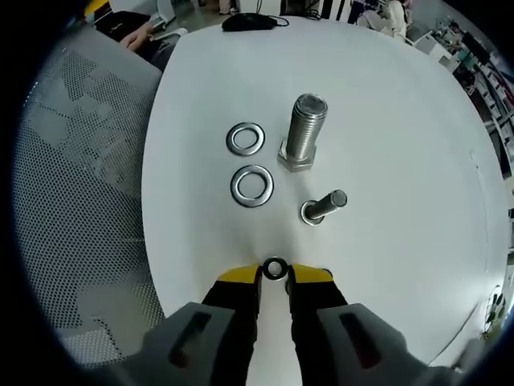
Q1. What's the camera depth reading for the thick threaded bolt located at (307, 129)? Answer in mm. Roughly is fine. Tell me briefly.
A1. Depth: 92 millimetres.

Q2. Let's figure out how wide the thick threaded bolt located at (307, 129) is. Answer in mm. Roughly is fine. Tell me briefly.
A2. The thick threaded bolt located at (307, 129): about 18 millimetres.

Q3. How long would a straight line from the thinner bolt located at (321, 207) to the white table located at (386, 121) be? Answer in mm. Roughly is fine. Tell me briefly.
A3. Roughly 164 millimetres.

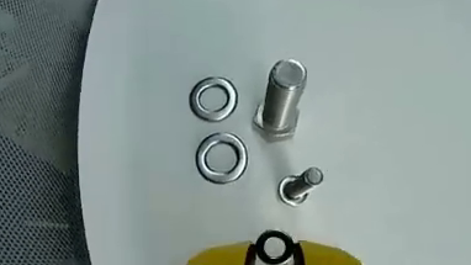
Q4. What's the camera depth reading for the thin stud? Answer in mm. Roughly is fine. Tell me briefly.
A4. Depth: 131 millimetres.

Q5. Let's figure out how wide the thicker bolt is. Answer in mm. Roughly is fine. Tell me briefly.
A5. The thicker bolt: about 19 millimetres.

Q6. How long would a straight line from the thin stud located at (301, 185) to the small dark washer located at (274, 247) be? Answer in mm. Roughly is fine. Tell me briefly.
A6. Roughly 59 millimetres.

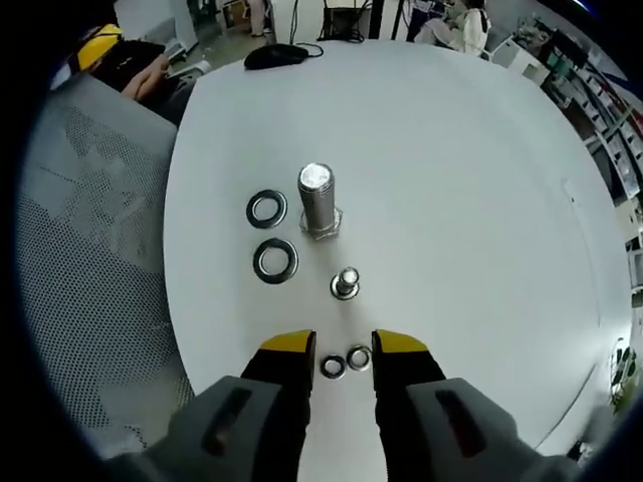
Q7. What's the camera depth reading for the white counter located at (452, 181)? Answer in mm. Roughly is fine. Tell me briefly.
A7. Depth: 185 millimetres.

Q8. Let's figure out how wide the big threaded stud is. Answer in mm. Roughly is fine. Tell me briefly.
A8. The big threaded stud: about 18 millimetres.

Q9. How long would a straight line from the big threaded stud located at (316, 199) to the white counter be? Answer in mm. Roughly is fine. Tell me briefly.
A9. Roughly 151 millimetres.

